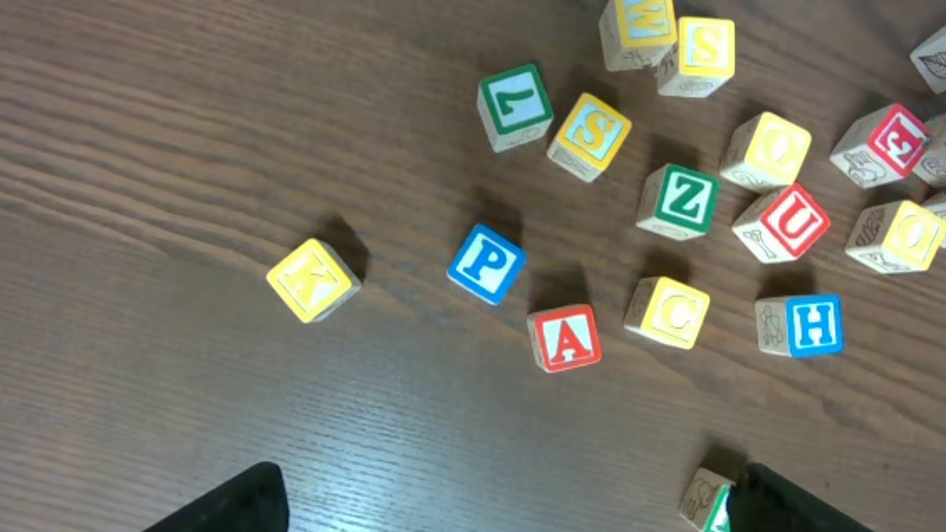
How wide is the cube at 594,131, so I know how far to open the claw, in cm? 3.0 centimeters
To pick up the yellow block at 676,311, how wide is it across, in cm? Around 2.9 centimeters, I'd say.
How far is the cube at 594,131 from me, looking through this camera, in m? That's 0.273 meters.
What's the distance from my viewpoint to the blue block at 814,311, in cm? It's 28.4 centimeters away.
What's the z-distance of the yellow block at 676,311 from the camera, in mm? The depth is 277 millimeters.
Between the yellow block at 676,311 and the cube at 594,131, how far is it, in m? Somewhere around 0.100 meters.
